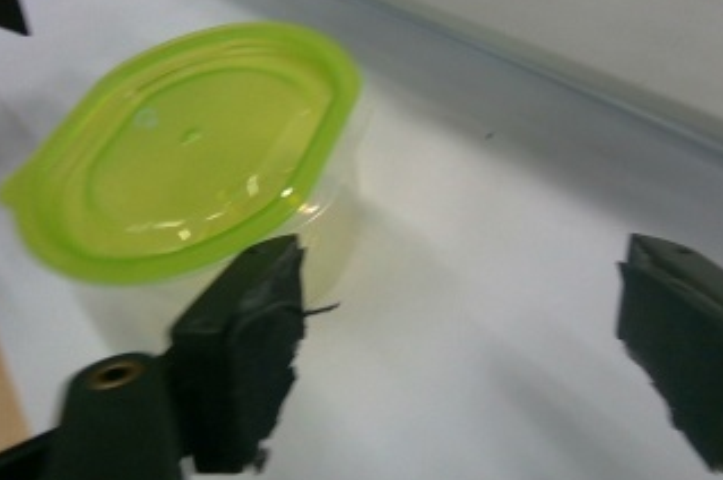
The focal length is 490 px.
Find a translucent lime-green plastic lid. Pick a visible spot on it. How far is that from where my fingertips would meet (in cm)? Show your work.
Where the fingertips would meet: at (459, 268), depth: about 11.2 cm
Translucent lime-green plastic lid: at (168, 175), depth: about 15.1 cm
Forward = object depth - fingertip depth = 15.1 - 11.2 = 3.9 cm
Right of the fingertips: about -8.6 cm
Down from the fingertips: about -2.6 cm
Total distance = sqrt(forward^2 + right^2 + down^2) = sqrt(3.9^2 + (-8.6)^2 + (-2.6)^2) = 9.8 cm
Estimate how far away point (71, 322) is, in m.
0.198
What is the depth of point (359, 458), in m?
0.148
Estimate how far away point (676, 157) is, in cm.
18.3
